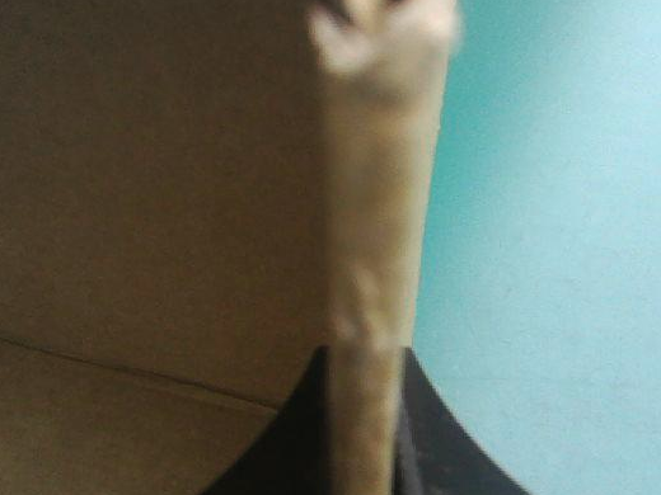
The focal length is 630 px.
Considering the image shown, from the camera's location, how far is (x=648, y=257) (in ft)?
0.83

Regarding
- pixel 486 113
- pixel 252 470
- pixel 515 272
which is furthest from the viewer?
pixel 486 113

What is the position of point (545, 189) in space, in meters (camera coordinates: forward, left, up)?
(0.276, -0.096, 0.026)

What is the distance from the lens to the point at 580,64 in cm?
32.4

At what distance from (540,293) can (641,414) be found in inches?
2.16

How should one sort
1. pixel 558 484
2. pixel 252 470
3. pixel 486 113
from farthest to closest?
pixel 486 113 > pixel 558 484 > pixel 252 470

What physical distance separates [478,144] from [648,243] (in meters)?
0.09

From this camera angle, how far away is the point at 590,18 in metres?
0.35

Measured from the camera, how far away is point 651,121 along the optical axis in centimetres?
29.7

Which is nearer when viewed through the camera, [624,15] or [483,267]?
[483,267]

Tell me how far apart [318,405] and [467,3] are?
1.058 ft

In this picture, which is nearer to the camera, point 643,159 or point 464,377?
point 464,377

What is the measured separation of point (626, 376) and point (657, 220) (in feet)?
0.25

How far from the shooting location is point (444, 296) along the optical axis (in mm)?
247

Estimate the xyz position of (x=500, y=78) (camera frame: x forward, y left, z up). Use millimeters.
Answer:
(321, -88, 88)

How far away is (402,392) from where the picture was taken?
0.10m

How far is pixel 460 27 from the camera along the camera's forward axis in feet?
1.14

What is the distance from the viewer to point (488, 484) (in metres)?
0.07

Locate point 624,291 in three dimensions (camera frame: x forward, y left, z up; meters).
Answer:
(0.244, -0.115, -0.017)

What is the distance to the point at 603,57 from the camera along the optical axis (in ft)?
1.07

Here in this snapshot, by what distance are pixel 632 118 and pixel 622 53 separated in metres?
0.05

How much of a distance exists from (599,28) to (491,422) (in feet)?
0.78

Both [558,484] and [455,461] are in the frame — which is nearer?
[455,461]
